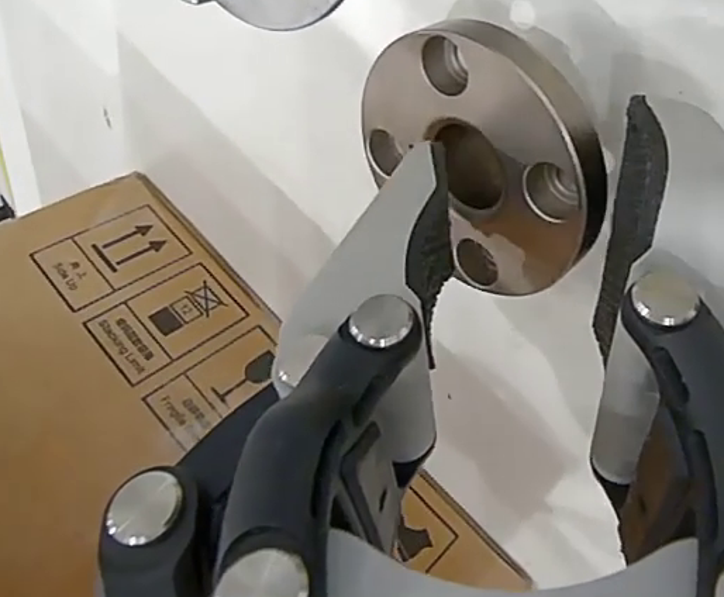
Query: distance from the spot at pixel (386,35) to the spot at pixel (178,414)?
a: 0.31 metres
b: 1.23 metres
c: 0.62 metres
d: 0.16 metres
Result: d
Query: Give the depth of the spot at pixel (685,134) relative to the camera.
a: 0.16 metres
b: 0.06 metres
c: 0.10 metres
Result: c
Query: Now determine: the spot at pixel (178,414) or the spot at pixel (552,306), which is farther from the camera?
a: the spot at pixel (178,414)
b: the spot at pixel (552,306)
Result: a
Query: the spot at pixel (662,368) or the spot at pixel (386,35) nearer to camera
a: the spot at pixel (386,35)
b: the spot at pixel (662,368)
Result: b
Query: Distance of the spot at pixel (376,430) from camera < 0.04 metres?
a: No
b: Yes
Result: a
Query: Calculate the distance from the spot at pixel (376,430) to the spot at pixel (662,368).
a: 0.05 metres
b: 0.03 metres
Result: b
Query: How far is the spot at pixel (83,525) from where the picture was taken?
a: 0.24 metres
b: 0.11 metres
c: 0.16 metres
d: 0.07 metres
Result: a
